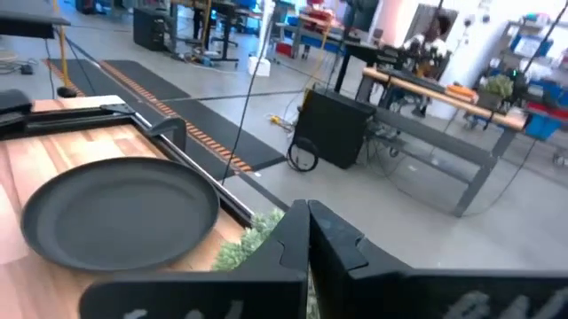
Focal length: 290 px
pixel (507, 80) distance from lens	6 feet
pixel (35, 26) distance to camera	3 feet
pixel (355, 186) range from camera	8 feet
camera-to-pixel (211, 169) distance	7 feet
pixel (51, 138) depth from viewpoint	2 feet
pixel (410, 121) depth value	8 feet
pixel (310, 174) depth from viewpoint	8 feet
